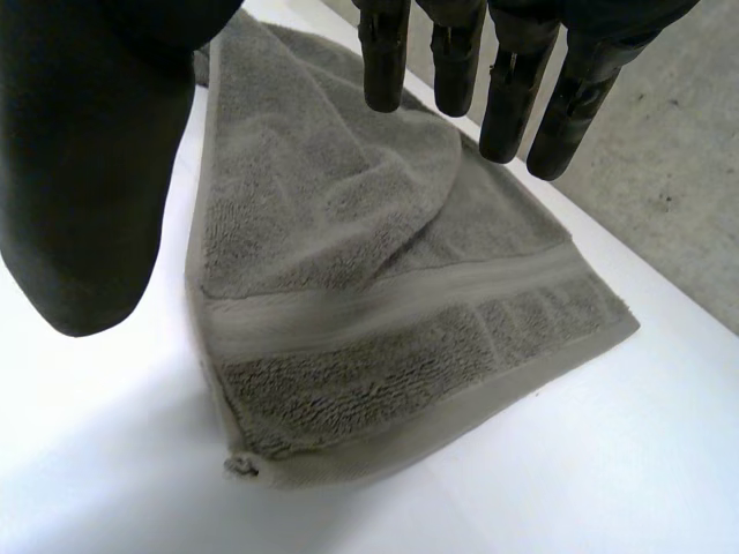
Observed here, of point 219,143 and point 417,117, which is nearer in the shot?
point 219,143

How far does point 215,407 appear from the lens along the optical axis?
0.563 ft

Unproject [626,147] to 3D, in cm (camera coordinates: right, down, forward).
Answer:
(34.4, -16.7, 59.5)

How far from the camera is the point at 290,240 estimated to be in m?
0.257

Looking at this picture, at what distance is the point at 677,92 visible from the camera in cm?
54.8

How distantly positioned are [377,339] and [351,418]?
0.169ft

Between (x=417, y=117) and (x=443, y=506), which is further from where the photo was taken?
(x=417, y=117)

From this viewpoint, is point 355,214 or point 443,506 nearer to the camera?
point 443,506

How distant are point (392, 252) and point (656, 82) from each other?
491 mm

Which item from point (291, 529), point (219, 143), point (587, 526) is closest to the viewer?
point (291, 529)

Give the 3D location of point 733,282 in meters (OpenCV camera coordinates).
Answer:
(0.451, 0.011, 0.551)

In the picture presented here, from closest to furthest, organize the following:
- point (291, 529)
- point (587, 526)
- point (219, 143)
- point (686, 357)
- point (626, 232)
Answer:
point (291, 529) < point (587, 526) < point (219, 143) < point (686, 357) < point (626, 232)

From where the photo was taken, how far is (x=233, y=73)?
33.7 cm

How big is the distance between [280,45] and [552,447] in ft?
1.188

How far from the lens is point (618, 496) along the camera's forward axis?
24.7 centimetres

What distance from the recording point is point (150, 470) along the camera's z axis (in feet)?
0.502

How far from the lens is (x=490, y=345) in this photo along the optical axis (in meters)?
0.283

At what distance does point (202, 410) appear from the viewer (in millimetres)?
174

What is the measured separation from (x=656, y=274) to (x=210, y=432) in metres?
0.608

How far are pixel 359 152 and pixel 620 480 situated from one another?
278mm

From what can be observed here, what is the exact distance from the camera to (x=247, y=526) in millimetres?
154

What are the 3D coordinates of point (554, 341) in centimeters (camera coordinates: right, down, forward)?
(13.4, 4.8, 32.2)

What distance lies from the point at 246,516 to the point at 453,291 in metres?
0.193
